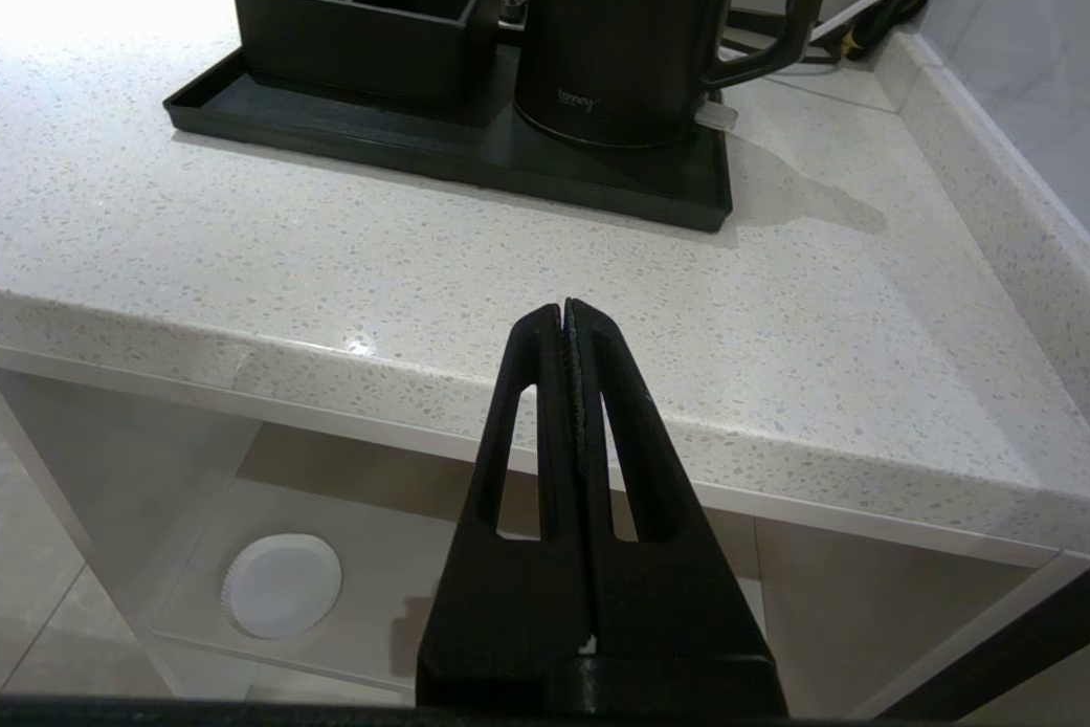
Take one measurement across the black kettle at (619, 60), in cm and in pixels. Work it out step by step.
Physical size ≈ 17.9 cm
Edges: (520, 60), (797, 60)
Apparent size = 797 - 520 = 277 px
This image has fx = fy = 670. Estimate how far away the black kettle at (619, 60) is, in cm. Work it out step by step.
Distance from the camera = focal length × physical size / apparent size = 670 × 17.9 / 277 = 43.3 cm
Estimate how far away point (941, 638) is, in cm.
39.5
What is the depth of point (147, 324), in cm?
29.4
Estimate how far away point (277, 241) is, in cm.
34.4
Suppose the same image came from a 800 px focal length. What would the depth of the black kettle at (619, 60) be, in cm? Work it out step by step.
Distance from the camera = focal length × physical size / apparent size = 800 × 17.9 / 277 = 51.7 cm
